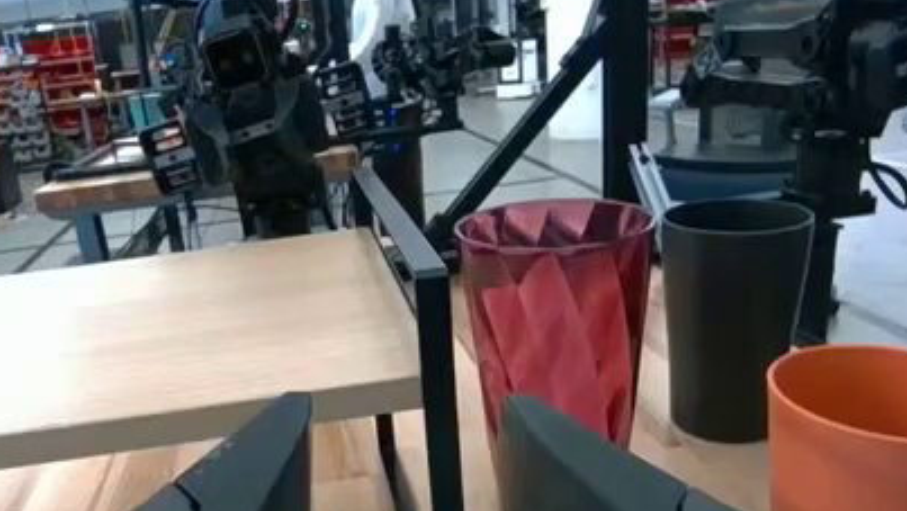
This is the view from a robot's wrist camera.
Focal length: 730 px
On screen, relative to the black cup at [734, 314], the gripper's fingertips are lower.
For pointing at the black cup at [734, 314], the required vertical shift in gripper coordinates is down.
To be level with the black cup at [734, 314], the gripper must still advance 0.273 m.
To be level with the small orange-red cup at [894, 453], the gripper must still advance 0.116 m.
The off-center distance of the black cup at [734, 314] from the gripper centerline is 0.197 m right.
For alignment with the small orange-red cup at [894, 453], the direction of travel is right.
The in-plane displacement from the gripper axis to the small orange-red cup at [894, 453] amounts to 0.173 m right and 0.076 m down.
